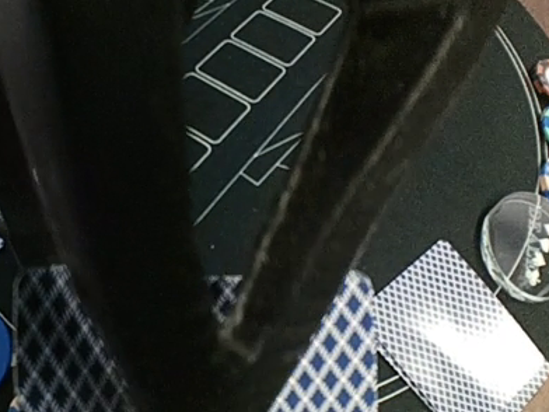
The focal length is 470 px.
Q: Need to know the nearer one: the surface at <461, 337> or the surface at <199, 147>. Reply in plain English.
A: The nearer to the camera, of the surface at <461, 337> and the surface at <199, 147>, is the surface at <461, 337>.
Q: Verify: the surface at <205, 6> has smaller depth from the camera than the surface at <235, 213>.
A: no
Q: From the camera's point of view, which is nearer: the surface at <95, 386> or the surface at <422, 285>? Reply in plain English.
A: Between the surface at <95, 386> and the surface at <422, 285>, the one more in the foreground is the surface at <95, 386>.
Q: If I'm looking through this camera, how far away is the surface at <212, 125>? Reply in plain English.
A: The camera is separated from the surface at <212, 125> by 0.256 metres.
